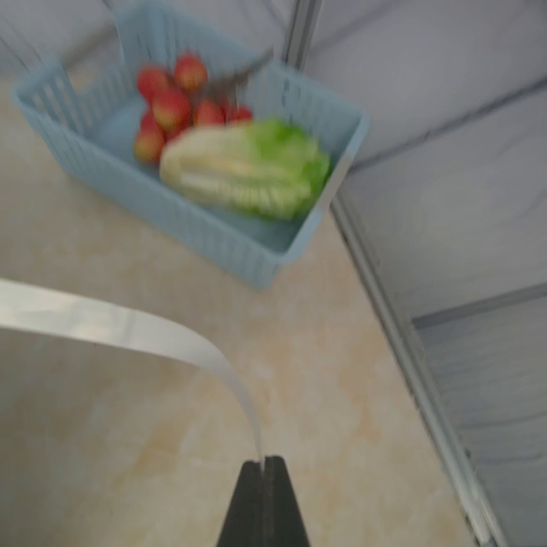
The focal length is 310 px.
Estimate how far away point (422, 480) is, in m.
0.292
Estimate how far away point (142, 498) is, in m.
0.250
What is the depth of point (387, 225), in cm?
39.0
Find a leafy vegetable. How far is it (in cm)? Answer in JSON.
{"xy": [250, 167], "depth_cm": 30.5}
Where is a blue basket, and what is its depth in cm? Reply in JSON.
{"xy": [85, 122], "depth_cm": 32.3}
